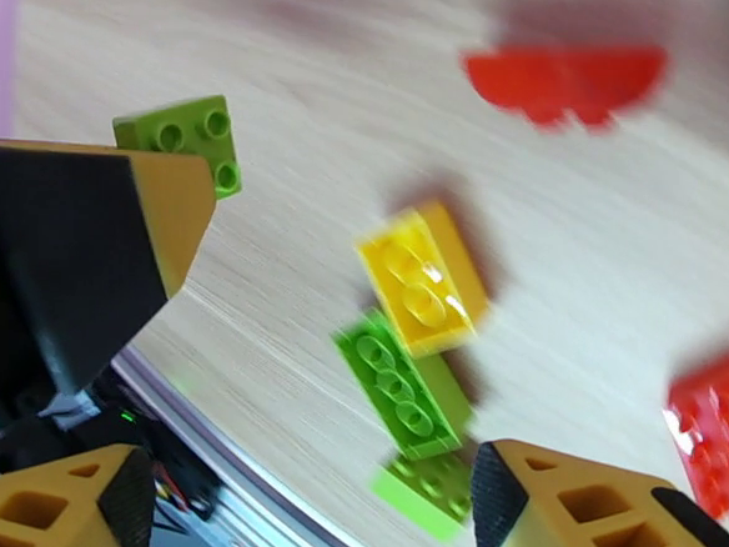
In top-left-origin pixel coordinates, is the y of the red lego @ (x=709, y=409) minus the y of the yellow lego @ (x=425, y=280) negative or positive?
a) positive
b) negative
Answer: a)
If your gaze crosses the photo side to side and lands on the yellow lego @ (x=425, y=280) later than the red lego @ (x=709, y=409), which edge is it heading toward, right or left?
a) right
b) left
Answer: b)
Seen from the reverse side of a transparent slide of this photo, which side of the yellow lego @ (x=425, y=280) is the red lego @ (x=709, y=409) on: right or left?
a) left
b) right
Answer: a)
